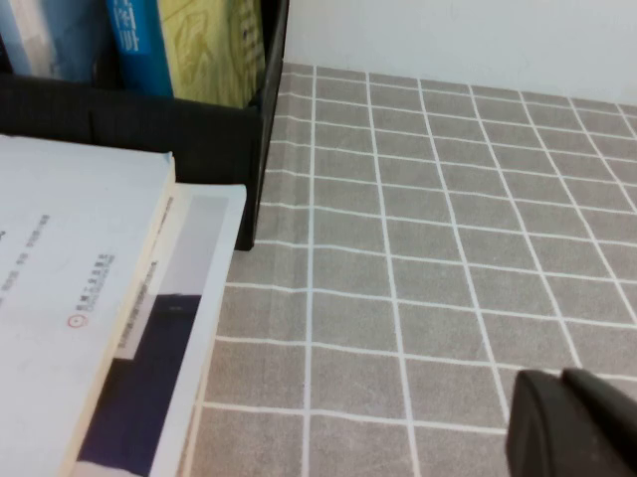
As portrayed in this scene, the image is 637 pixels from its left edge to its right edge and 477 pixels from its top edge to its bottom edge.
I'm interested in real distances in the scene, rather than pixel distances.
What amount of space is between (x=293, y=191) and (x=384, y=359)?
149mm

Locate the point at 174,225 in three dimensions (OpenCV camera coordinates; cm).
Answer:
(-7.1, -1.3, 30.1)

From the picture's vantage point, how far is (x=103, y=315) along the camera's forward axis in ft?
0.83

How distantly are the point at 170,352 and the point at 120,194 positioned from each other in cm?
10.4

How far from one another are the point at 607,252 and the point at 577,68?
0.24m

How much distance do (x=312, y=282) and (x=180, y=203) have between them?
0.297 feet

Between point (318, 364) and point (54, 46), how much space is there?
23.1cm

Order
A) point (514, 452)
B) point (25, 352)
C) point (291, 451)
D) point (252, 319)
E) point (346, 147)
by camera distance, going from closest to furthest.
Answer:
point (514, 452), point (25, 352), point (291, 451), point (252, 319), point (346, 147)

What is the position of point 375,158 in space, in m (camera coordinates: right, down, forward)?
(0.046, -0.072, 0.466)

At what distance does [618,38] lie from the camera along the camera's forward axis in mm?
554

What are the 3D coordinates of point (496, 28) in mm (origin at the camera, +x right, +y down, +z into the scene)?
(162, -202, 549)

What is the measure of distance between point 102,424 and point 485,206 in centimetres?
31.3

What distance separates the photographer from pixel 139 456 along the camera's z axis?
0.686 feet

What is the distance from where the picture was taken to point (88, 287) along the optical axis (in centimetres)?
26.3

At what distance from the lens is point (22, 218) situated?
0.943ft

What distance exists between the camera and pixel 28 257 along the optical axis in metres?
0.27

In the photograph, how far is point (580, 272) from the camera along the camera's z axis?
1.310 feet

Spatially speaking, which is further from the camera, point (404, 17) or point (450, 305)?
point (404, 17)

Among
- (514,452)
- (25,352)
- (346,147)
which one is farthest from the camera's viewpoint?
(346,147)

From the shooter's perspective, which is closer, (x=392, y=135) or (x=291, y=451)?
(x=291, y=451)

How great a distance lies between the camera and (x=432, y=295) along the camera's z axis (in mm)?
361

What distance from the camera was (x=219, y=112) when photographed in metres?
0.30

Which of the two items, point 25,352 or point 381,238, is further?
point 381,238
